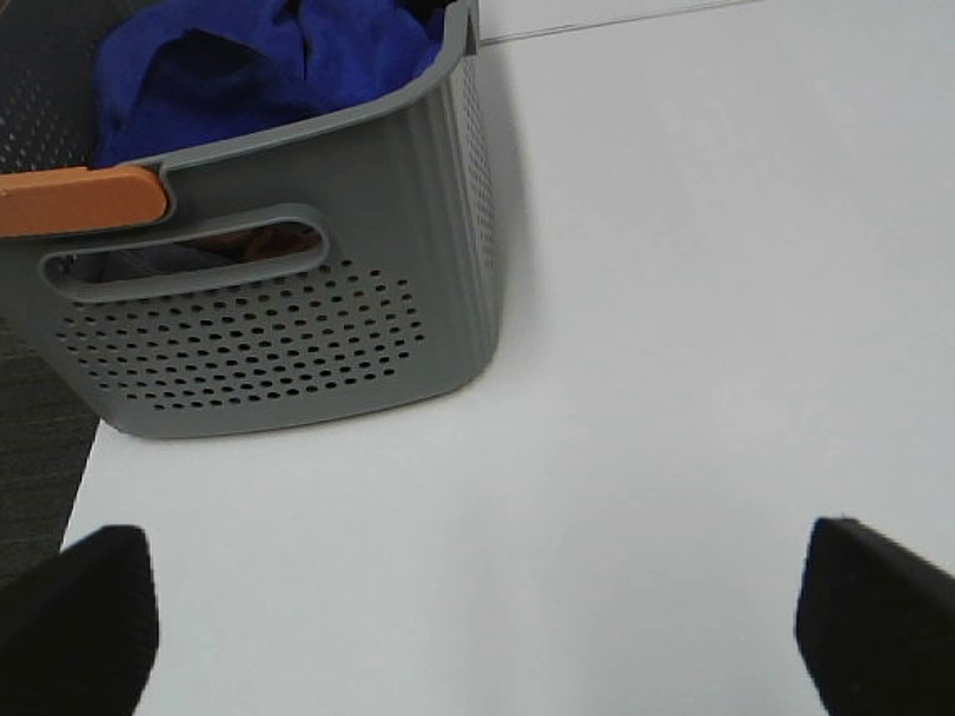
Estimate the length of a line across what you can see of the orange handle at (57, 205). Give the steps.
Physical span ≈ 2.5 cm
Edges: (55, 170), (59, 233)
Span in pixels = √((59 − 55)² + (233 − 170)²) = 63 px
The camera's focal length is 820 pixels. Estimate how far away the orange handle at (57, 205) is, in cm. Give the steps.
Depth = focal length × physical span / span in pixels = 820 × 2.5 / 63 = 32.5 cm
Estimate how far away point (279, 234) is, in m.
0.391
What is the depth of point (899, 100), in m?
0.571
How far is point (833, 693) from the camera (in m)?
0.113
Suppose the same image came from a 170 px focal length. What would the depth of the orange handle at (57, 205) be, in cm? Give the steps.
Depth = focal length × physical span / span in pixels = 170 × 2.5 / 63 = 6.7 cm
